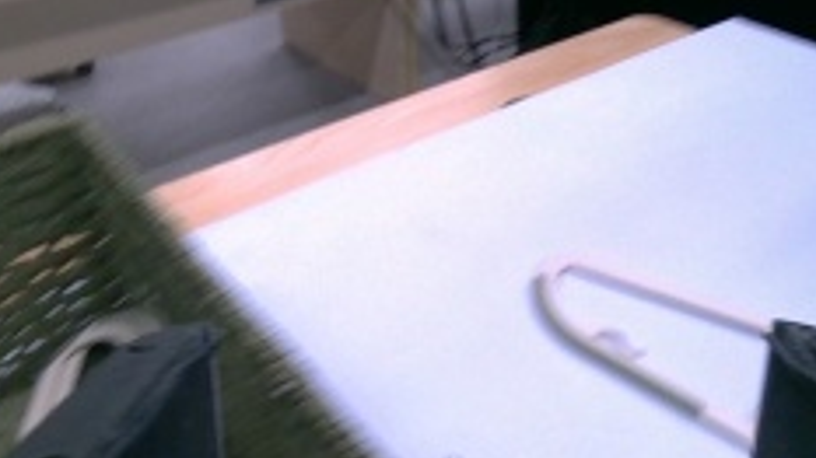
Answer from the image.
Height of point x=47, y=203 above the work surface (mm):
86
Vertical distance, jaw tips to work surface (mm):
184
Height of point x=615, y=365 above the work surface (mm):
0
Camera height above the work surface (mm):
265
